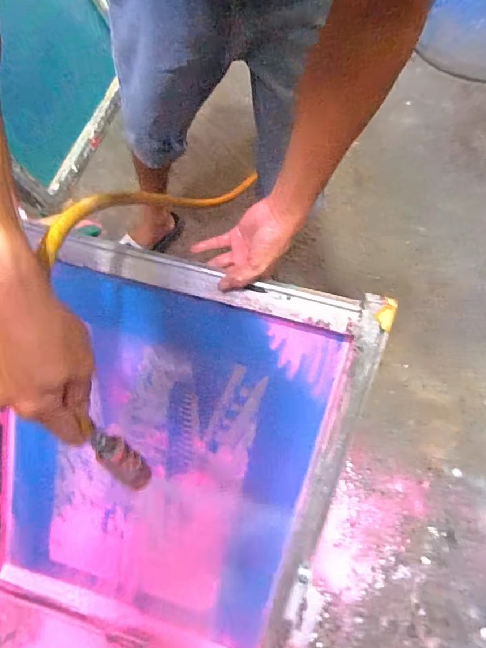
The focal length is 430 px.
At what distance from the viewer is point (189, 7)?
19.63 inches

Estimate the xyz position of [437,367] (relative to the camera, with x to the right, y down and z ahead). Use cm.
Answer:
(46.8, 10.2, 102.6)

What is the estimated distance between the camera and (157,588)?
76.8cm

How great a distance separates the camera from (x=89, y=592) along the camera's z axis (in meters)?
0.804

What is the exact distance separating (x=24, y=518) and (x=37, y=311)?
2.154ft

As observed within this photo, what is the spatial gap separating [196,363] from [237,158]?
89.3 centimetres

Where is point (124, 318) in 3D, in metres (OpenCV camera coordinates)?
(-0.170, -0.011, 0.625)

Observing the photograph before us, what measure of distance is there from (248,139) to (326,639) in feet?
4.120

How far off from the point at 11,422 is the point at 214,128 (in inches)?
38.98

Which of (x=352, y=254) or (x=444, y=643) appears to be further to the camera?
(x=352, y=254)

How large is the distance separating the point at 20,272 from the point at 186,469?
0.489 m

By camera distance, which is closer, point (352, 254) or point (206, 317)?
point (206, 317)

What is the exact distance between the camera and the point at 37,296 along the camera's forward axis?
0.291 m

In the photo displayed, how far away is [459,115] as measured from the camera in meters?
1.243

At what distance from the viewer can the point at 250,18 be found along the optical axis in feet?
1.627

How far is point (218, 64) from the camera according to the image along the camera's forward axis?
57.6 centimetres

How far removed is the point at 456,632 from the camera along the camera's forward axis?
82.5 centimetres

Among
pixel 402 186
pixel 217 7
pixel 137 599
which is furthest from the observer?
pixel 402 186

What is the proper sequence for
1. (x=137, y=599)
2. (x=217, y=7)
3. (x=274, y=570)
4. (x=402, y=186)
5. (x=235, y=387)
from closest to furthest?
(x=217, y=7), (x=235, y=387), (x=274, y=570), (x=137, y=599), (x=402, y=186)

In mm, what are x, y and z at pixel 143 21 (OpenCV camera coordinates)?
(-131, -401, 533)

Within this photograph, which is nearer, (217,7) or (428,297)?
(217,7)

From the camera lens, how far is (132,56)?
1.981ft

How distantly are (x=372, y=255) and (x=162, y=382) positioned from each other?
2.364ft
